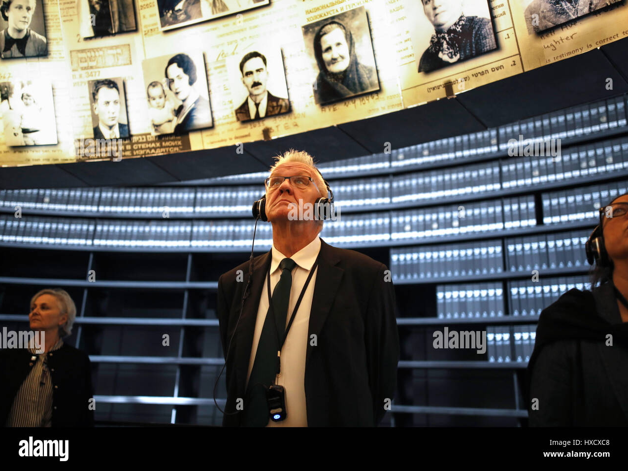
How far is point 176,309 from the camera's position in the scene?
202 inches

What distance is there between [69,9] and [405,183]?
3.01m

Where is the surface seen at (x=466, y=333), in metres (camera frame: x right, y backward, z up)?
(1.24, -4.21, -0.79)

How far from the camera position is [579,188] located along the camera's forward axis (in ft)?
12.5

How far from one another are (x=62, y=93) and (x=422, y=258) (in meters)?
2.94

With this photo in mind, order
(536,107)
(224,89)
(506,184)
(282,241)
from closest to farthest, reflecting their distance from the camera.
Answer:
(282,241) < (536,107) < (224,89) < (506,184)

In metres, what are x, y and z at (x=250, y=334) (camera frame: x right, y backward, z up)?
(-0.15, -1.26, -0.24)

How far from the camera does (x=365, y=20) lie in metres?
1.80

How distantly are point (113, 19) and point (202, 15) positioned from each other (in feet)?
1.33

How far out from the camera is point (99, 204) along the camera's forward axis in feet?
16.3

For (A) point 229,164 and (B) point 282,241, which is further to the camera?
(A) point 229,164

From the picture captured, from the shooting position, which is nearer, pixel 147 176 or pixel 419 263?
pixel 147 176

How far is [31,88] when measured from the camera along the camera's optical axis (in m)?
2.25

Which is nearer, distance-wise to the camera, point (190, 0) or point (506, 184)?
point (190, 0)

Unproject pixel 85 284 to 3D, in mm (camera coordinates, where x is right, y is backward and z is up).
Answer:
(-2050, -4677, -441)

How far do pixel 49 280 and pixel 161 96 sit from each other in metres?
3.26

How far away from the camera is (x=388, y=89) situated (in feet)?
5.72

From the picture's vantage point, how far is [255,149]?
1968mm

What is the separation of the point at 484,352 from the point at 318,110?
113 inches

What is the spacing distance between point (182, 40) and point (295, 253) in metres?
1.20

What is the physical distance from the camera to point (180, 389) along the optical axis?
461 centimetres

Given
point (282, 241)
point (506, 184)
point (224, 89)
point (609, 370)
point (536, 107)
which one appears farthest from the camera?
point (506, 184)

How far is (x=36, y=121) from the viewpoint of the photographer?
7.34 ft
